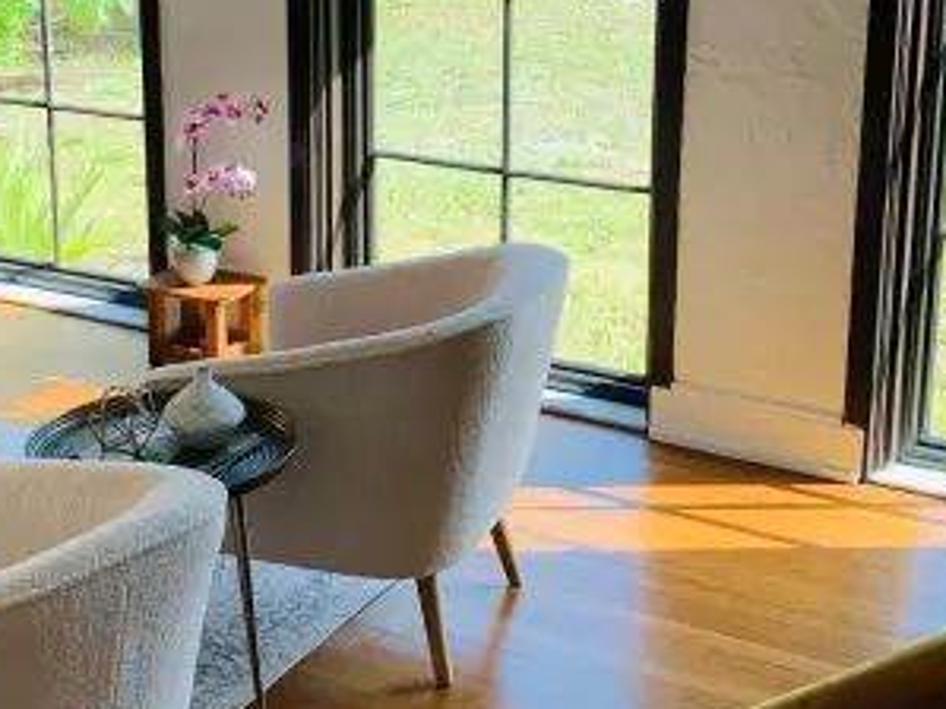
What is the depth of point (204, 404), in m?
3.814
